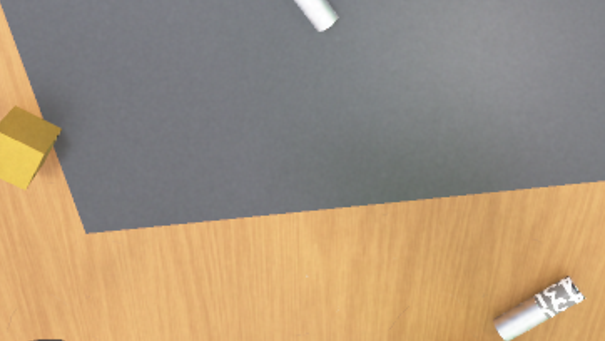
Tell me how far into the scene the surface at (172, 94) sits, measured from the camera. Answer in cm. Answer: 36.5
What's the distance from my viewpoint to the cube located at (19, 147) (cm)? Answer: 34.9
Distance of the surface at (604, 166) from the lens (cm)? Answer: 39.5
Figure out whether the surface at (604, 193) or the surface at (151, 59) is nearer the camera. Answer: surface at (151, 59)
how far is it the cube located at (19, 147) to the surface at (333, 253)
Answer in cm. Answer: 21.6
Compute the depth of the surface at (532, 204) in camera coordinates. Answer in cm. Answer: 41.2
What's the z-distance of the surface at (333, 253) from the camera (cm)? Answer: 43.4
